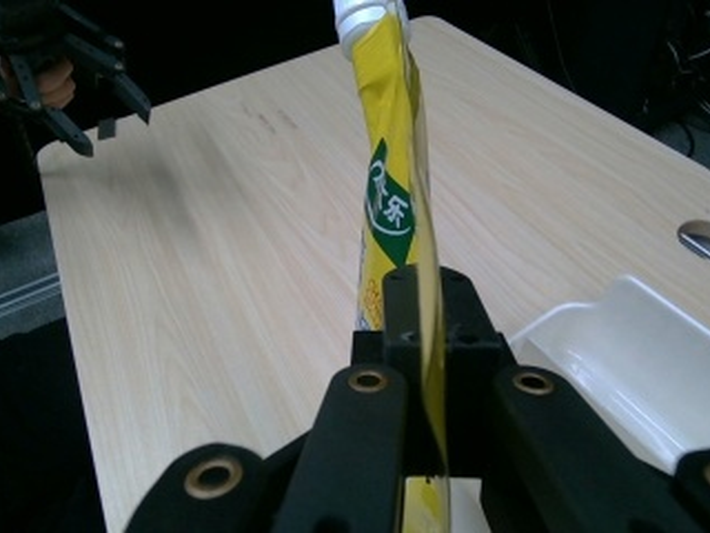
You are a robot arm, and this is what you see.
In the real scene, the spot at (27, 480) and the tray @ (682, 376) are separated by fifty-four centimetres, point to point.
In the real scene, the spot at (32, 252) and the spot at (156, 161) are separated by one hundred twelve centimetres, point to point.
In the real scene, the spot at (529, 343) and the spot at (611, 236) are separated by nineteen centimetres, point to point.
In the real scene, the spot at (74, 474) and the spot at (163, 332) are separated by eighteen centimetres, point to point.
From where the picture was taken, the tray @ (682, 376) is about twenty-eight centimetres away.
